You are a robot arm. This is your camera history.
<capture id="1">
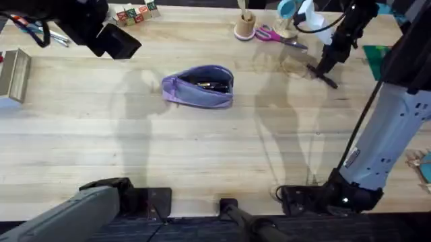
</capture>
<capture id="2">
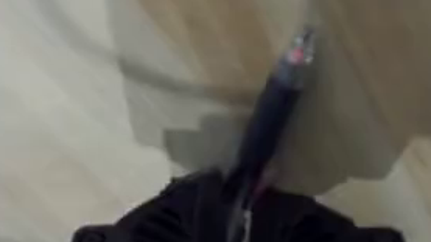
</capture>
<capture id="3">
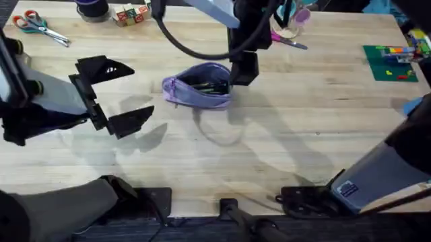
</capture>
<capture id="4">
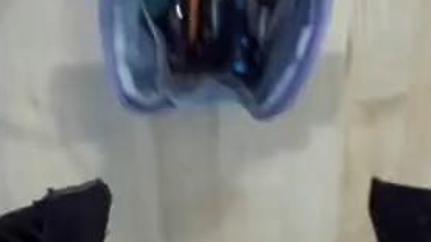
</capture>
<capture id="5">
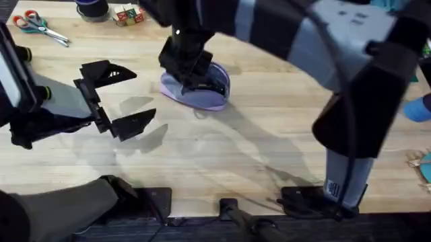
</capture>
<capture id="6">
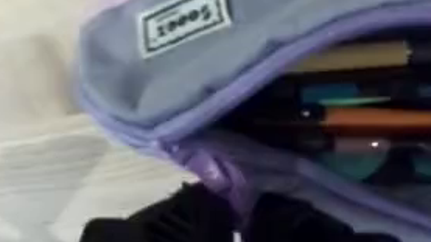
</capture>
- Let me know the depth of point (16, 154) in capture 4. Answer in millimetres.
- about 386 mm
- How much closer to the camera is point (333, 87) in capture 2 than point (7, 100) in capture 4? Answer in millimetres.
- 198 mm
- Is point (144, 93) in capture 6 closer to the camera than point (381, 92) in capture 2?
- no
